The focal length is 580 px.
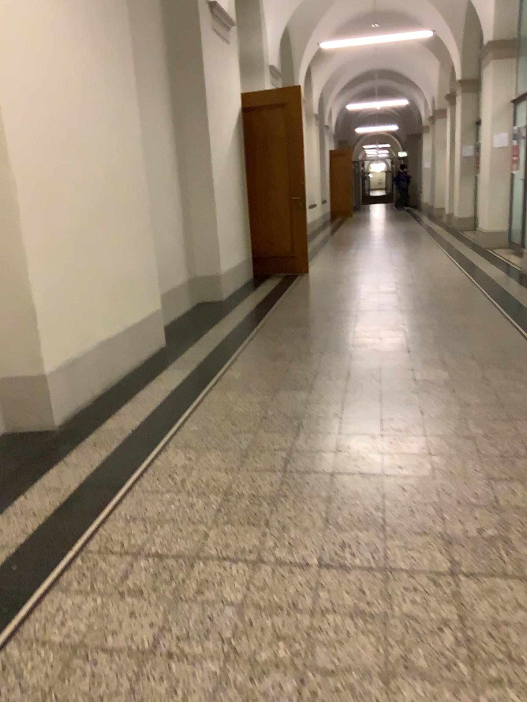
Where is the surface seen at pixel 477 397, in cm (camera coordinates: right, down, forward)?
(116, 29, 312)

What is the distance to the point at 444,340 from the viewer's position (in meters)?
4.20

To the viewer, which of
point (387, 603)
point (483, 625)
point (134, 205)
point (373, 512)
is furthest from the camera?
point (134, 205)

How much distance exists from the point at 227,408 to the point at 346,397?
663 mm

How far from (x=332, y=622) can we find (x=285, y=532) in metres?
0.46

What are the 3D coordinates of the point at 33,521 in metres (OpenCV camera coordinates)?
(-0.86, 0.66, 2.17)

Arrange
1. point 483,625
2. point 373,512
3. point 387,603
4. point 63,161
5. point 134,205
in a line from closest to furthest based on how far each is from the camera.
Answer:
point 483,625 → point 387,603 → point 373,512 → point 63,161 → point 134,205

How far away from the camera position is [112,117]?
3.70 metres

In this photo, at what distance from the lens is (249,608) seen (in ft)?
5.40

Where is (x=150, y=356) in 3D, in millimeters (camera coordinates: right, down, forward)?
(-823, 98, 4305)

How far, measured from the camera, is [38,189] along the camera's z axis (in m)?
2.86

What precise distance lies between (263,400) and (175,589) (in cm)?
165

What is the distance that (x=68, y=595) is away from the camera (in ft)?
5.76

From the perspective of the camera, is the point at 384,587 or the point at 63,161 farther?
the point at 63,161

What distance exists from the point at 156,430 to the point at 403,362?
1.70 metres

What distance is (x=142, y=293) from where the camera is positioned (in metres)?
4.21

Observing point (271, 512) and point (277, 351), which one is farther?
point (277, 351)

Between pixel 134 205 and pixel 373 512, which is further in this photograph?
pixel 134 205

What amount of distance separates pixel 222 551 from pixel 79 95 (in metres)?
2.62

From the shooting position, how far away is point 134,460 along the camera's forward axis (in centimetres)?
264

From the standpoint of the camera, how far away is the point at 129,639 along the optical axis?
156 cm

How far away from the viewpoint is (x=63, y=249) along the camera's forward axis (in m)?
3.10

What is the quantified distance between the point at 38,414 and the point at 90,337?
0.58 m
